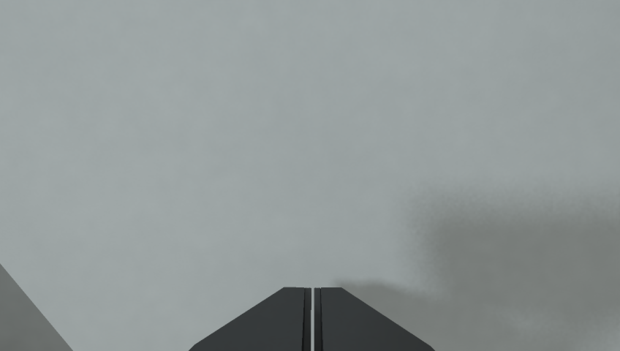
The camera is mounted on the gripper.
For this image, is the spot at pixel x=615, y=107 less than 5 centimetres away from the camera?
No
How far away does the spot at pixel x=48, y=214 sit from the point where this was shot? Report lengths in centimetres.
11.1
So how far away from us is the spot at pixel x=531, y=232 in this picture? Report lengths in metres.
0.120
